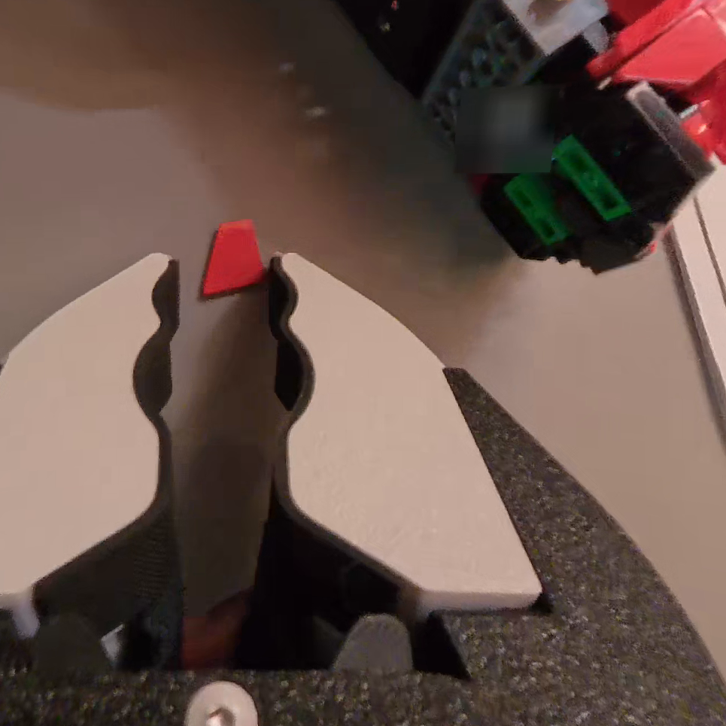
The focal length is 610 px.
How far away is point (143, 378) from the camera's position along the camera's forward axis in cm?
9.0

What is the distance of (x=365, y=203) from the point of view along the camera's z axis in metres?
0.152

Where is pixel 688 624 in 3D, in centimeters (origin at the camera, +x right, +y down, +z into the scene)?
(3.0, 2.6, 7.3)

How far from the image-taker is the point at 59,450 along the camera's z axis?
0.074m

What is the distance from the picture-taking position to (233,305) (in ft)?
0.467

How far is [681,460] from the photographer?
0.169 metres

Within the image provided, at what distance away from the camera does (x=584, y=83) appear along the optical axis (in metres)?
0.102

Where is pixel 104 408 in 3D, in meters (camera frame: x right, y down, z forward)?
(-0.038, 0.006, 0.081)

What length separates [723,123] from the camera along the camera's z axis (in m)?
0.108

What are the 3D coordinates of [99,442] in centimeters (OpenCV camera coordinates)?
(-3.6, 1.1, 7.6)

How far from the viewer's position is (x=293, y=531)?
7.3 cm

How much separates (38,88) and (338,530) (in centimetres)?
13.1

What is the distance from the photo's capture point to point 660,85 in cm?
9.5
